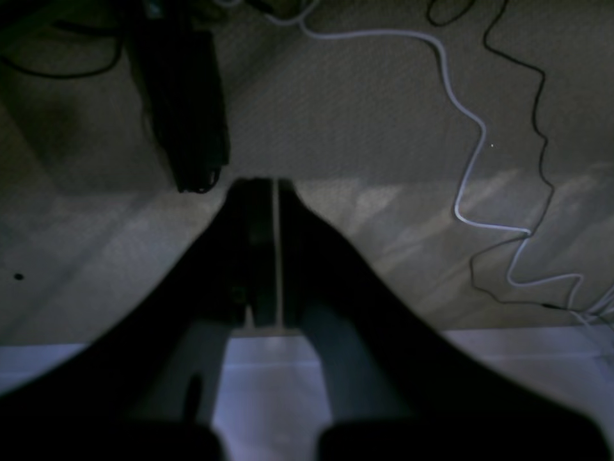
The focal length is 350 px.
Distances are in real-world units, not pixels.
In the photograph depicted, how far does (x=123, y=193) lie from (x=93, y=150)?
10.7 centimetres

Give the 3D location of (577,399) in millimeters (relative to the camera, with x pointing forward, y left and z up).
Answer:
(1153, -830, -522)

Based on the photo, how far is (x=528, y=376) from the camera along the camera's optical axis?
47.14 inches

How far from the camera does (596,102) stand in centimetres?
70.4

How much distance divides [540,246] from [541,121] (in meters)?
0.399

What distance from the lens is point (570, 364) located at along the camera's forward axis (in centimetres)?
121.4

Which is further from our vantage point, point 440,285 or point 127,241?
point 440,285

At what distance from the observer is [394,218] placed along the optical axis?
33.78 inches

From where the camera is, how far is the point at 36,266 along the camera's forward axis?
2.752ft

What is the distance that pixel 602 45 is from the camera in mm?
630

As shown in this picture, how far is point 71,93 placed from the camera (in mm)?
568

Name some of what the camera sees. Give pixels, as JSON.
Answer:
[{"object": "white cable", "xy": [483, 129]}]

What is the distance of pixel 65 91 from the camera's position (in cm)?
56.3

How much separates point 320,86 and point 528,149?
46.1 centimetres

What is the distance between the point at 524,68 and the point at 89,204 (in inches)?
34.90

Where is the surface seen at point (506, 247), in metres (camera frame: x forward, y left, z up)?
(0.974, -0.521, -0.045)

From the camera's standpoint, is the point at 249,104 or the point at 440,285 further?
the point at 440,285

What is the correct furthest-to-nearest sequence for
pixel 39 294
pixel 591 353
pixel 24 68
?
pixel 591 353
pixel 39 294
pixel 24 68
